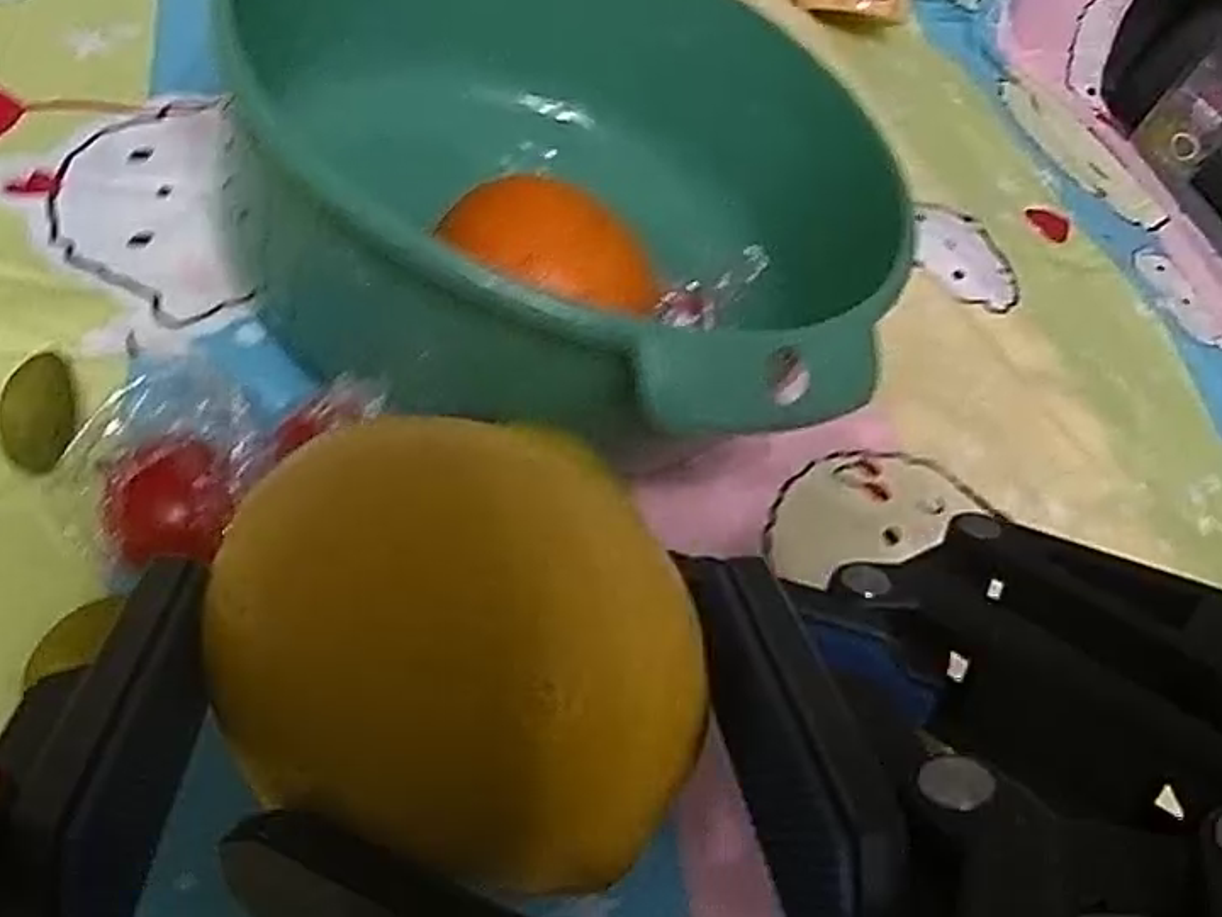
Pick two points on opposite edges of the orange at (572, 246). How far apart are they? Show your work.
True span ≈ 5.9 cm
Edges: (465, 193), (661, 291)
Span in pixels = sqrt((661 - 465)^2 + (291 - 193)^2) = 219 px
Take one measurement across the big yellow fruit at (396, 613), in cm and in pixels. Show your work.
True span ≈ 5.2 cm
Edges: (222, 546), (702, 732)
Span in pixels = sqrt((702 - 222)^2 + (732 - 546)^2) = 515 px
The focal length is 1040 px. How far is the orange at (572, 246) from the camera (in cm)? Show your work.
Depth = focal length * true span / span in pixels = 1040 * 5.9 / 219 = 28.0 cm
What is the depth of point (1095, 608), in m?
0.12
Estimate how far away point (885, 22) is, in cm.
59.7
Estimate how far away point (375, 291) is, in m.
0.23
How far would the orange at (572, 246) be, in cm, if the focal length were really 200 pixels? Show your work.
Depth = focal length * true span / span in pixels = 200 * 5.9 / 219 = 5.4 cm
